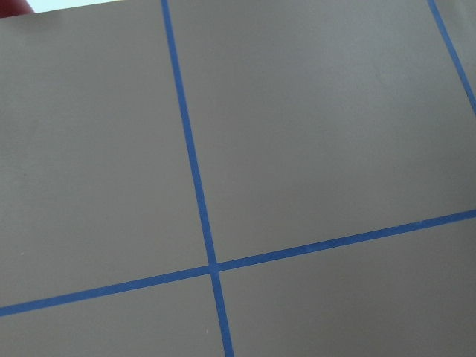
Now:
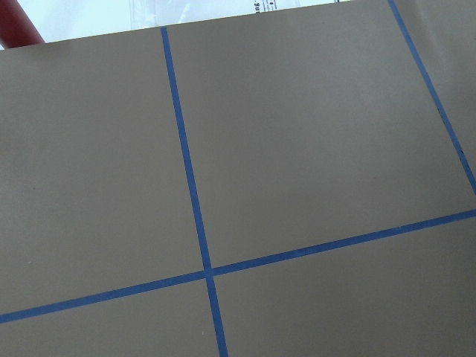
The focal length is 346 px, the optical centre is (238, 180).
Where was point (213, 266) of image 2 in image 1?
[218, 261]
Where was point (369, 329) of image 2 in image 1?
[384, 330]
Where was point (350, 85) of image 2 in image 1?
[370, 63]
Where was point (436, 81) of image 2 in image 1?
[465, 60]
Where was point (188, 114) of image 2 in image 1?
[192, 94]
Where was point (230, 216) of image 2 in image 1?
[237, 206]
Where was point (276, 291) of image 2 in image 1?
[285, 289]
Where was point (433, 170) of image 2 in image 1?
[459, 159]
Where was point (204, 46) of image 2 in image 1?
[209, 18]
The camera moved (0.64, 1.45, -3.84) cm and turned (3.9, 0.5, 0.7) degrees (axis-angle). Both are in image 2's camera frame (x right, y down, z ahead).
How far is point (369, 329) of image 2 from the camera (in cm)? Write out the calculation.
Same point in image 1: (384, 330)
Lens distortion: small
With the camera's turn undone = (384, 330) rotated by (-3.9, -0.5, -0.7) degrees = (387, 356)
Shift in y = 356 - 329 = 27 px
Pixels from centre = 356 - 180 = 176 px
Depth = (focal length * move down - pixels from centre * move ahead) / shift = (346 * 1.45 - 176 * (-3.84)) / 27 = (501.7 - (-675.84)) / 27 = 1177.54 / 27 = 43.6 cm
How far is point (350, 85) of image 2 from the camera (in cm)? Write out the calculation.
Same point in image 1: (370, 63)
Lens distortion: small
With the camera's turn undone = (370, 63) rotated by (-3.9, -0.5, -0.7) degrees = (363, 87)
Shift in x = 363 - 350 = 13 px
Pixels from centre = 363 - 238 = 125 px
Depth = (focal length * move right - pixels from centre * move ahead) / shift = (346 * 0.64 - 125 * (-3.84)) / 13 = (221.44 - (-480)) / 13 = 701.44 / 13 = 54.0 cm
